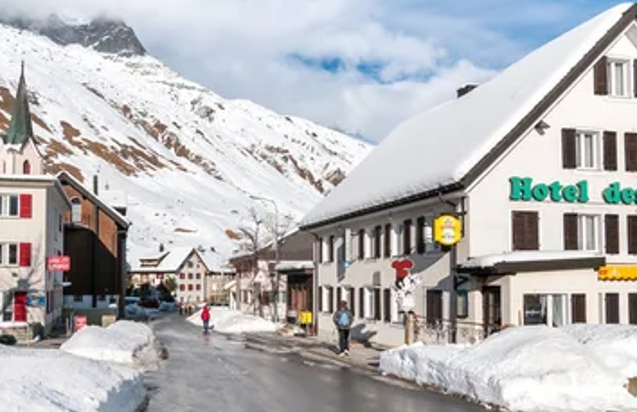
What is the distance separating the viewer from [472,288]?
104 feet

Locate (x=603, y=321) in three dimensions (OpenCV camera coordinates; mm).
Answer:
(10555, 4273, 32065)

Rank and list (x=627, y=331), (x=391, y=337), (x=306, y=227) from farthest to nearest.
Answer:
(x=306, y=227)
(x=391, y=337)
(x=627, y=331)

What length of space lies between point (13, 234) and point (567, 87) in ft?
113

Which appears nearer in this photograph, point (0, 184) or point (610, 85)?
point (610, 85)

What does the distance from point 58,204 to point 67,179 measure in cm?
1899

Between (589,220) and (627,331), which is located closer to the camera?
(627,331)

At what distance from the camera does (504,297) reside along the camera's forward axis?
30.1 m

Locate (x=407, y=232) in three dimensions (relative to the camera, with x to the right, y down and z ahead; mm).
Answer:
(3903, 1189, 37471)

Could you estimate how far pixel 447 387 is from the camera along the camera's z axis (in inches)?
881

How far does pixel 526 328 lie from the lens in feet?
72.7

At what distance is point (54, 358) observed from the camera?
1847 centimetres

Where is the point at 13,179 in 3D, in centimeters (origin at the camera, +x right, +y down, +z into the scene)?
(-1901, -168, 5137)

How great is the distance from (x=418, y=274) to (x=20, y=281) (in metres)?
27.2

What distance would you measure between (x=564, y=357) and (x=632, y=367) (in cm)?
145

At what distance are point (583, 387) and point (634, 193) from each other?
60.3ft

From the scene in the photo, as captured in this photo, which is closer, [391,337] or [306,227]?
[391,337]

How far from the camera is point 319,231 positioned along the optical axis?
50315 mm

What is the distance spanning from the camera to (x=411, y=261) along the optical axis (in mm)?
34277

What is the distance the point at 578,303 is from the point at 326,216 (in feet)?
61.2

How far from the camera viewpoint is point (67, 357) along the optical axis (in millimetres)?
19977

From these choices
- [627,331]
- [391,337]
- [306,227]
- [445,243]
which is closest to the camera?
[627,331]

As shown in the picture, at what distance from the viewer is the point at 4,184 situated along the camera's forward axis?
2026 inches
